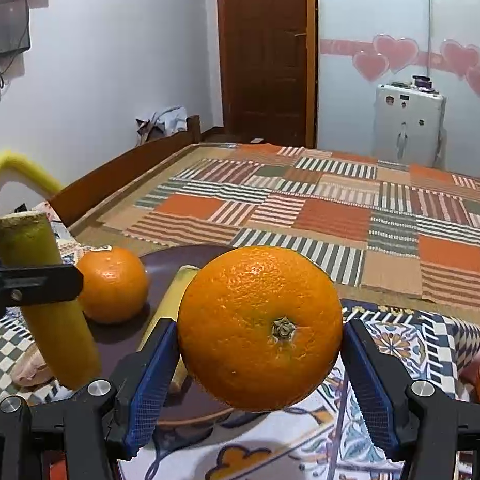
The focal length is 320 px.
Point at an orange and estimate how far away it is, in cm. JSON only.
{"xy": [260, 316], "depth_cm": 9.8}
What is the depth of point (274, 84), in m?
2.46
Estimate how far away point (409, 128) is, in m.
1.43
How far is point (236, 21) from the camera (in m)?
2.23
